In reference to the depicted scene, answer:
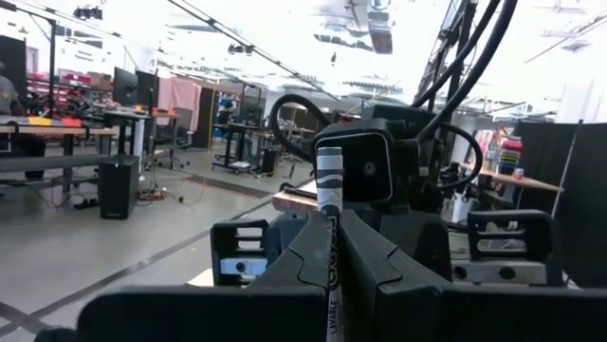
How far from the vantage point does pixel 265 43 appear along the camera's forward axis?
555.6 centimetres

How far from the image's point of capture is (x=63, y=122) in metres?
3.132

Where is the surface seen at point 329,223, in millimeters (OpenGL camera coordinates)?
(7, -15, -91)

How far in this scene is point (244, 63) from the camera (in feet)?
18.600

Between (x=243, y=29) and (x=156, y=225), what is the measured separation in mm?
3955

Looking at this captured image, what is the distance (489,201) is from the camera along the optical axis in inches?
54.48

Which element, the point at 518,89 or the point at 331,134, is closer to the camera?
the point at 331,134

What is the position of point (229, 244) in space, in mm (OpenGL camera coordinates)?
(-48, -45, -195)

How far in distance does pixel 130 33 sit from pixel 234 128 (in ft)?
7.563

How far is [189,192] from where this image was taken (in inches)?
169.36

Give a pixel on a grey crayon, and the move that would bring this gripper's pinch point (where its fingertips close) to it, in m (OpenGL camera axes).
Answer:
(328, 190), offset (-0.002, 0.013, 0.007)

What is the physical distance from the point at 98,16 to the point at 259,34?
8.286ft

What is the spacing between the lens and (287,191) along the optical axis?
1724 millimetres

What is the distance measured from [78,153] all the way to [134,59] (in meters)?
2.401

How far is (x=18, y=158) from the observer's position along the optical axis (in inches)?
108.15

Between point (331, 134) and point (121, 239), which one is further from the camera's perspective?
point (121, 239)

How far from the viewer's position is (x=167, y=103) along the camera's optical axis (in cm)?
531.8

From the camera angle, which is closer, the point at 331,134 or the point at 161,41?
the point at 331,134
